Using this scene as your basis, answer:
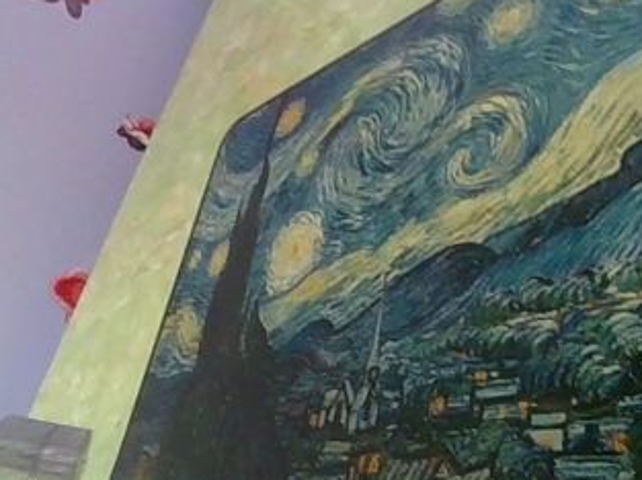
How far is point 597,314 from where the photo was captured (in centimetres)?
16.3

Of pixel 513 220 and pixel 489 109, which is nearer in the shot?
pixel 513 220

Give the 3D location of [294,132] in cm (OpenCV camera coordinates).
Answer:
(-1.0, -4.2, 31.7)

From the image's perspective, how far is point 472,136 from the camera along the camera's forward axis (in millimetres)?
226

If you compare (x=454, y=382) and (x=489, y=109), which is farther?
(x=489, y=109)

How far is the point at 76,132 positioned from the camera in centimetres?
80.1

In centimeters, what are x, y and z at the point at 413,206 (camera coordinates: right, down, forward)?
(2.7, -1.0, 23.3)

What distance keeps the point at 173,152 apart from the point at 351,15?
0.740ft

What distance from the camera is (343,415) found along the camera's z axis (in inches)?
8.46

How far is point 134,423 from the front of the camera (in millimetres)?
311

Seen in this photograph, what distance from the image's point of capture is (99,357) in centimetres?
61.1

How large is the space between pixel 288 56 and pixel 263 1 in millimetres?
123

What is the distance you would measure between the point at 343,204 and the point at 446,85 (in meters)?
0.05

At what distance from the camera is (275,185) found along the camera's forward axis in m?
0.31

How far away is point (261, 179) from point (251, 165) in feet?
0.05

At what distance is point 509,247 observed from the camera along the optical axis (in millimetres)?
193

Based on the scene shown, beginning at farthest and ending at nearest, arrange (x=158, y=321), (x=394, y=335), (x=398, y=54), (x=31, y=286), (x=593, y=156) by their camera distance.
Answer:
(x=31, y=286) > (x=158, y=321) > (x=398, y=54) > (x=394, y=335) > (x=593, y=156)
